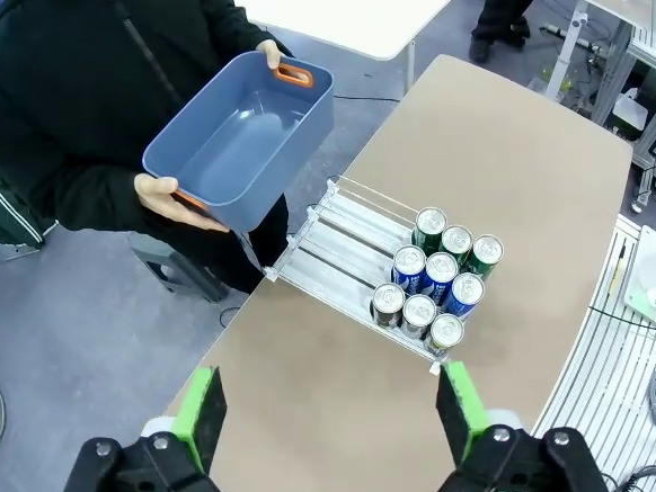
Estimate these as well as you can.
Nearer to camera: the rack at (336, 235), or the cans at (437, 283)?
cans
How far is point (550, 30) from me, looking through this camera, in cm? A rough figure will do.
223
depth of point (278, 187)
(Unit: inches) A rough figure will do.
23
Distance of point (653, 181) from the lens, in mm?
1677
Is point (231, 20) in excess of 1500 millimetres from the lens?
no
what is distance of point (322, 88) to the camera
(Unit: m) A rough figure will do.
0.62
